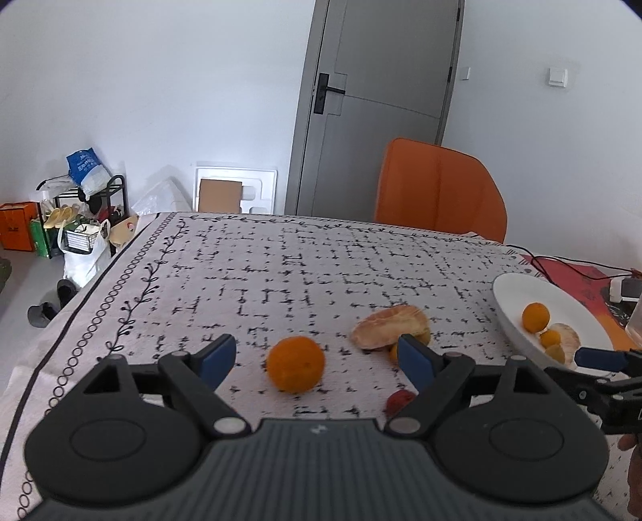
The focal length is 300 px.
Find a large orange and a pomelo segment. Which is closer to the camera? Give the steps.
Large orange: pixel (295, 370), depth: about 19.0 cm
Pomelo segment: pixel (391, 327), depth: about 24.9 cm
Compare the depths: 19.0 < 24.9
Closer: large orange
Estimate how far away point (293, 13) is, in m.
1.151
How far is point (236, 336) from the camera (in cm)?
24.0
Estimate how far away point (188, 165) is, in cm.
151.1
